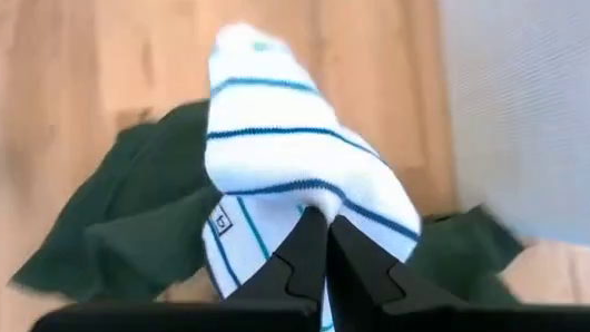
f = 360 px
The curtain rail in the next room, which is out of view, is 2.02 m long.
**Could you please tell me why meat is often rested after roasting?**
Resting lets the juices settle back through the meat, so less is lost when it is carved.

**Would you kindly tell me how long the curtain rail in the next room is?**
The curtain rail in the next room is 2.02 m long.

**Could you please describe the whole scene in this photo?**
A dark gripper at the bottom of the view is at a piece of white fabric with blue and green stripes. Beneath it, dark green fabric is spread over a light wood-look surface. Something pale grey fills the upper right corner, and parts of the image are blurry.

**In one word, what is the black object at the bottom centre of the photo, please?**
Gripper

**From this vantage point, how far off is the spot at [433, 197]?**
Roughly 14.7 in.

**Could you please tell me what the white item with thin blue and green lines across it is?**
It is a piece of striped fabric, though its exact type is unclear.

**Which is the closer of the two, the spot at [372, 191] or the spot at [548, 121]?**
The spot at [372, 191] is closer to the camera.

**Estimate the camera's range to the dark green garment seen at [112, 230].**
I'd say 9.4 in.

